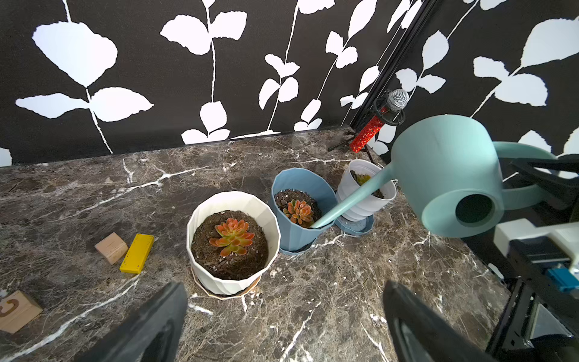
Query: distance from camera to the spot at pixel column 174, row 230? Answer in inches. Return JSON.
Result: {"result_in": 15.7}
Query: distance from camera to the spot at pixel column 278, row 126? Answer in inches. Return JSON.
Result: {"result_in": 28.7}
Query: distance from camera to the spot at pixel column 268, row 167? Answer in inches. Return JSON.
Result: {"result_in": 23.3}
Query: distance from camera to the spot at pixel column 524, row 135? Answer in inches. Return JSON.
Result: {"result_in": 22.0}
Query: distance from camera to the spot at pixel column 174, row 116? Answer in inches. Return JSON.
Result: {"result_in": 19.9}
Query: distance from camera to the spot at pixel column 306, row 12? Answer in inches. Return JSON.
Result: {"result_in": 19.4}
Query: Compute the norm of the vector from the spot at pixel column 524, row 135 to the spot at pixel column 306, row 12. Answer in inches. Return JSON.
Result: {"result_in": 26.3}
